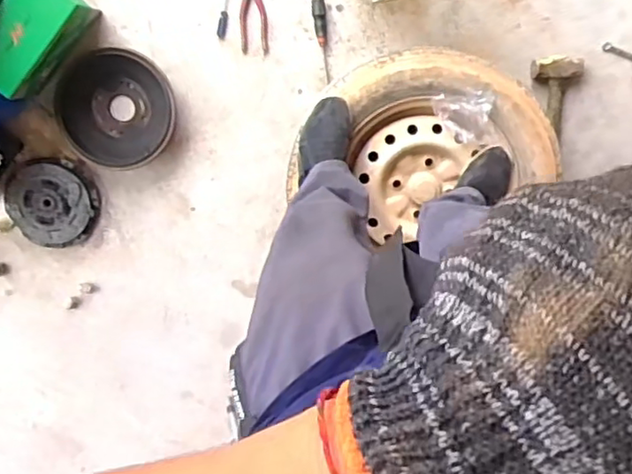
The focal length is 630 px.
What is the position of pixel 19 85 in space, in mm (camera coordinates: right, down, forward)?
(-601, -307, 1256)

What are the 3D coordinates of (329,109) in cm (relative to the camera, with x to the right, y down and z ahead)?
(2.5, -24.7, 121.4)

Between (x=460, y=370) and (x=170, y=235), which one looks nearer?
(x=460, y=370)

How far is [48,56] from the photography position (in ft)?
4.23

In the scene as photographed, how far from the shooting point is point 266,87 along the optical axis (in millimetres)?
1401

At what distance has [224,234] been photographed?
4.844 ft

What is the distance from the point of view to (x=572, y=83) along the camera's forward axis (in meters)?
1.39

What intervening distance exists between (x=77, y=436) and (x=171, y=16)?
103.8cm

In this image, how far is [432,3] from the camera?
1.35 meters

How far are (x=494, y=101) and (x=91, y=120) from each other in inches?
34.02

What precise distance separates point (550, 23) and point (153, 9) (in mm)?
865

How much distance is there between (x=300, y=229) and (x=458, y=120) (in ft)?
1.99

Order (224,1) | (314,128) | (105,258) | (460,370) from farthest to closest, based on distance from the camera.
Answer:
(105,258) > (224,1) > (314,128) > (460,370)

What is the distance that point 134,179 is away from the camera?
56.48 inches

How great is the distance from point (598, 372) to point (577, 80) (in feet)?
4.67

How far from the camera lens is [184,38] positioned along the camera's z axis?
1.36 m

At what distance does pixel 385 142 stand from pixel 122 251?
0.67m

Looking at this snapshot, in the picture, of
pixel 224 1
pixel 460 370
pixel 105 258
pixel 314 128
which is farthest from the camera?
pixel 105 258

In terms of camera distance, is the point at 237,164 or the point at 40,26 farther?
the point at 237,164

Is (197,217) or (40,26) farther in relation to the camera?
(197,217)

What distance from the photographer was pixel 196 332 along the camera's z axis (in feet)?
5.03

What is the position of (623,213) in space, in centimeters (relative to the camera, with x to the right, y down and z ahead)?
(6.1, -0.5, 12.6)

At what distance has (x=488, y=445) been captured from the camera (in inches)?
4.82
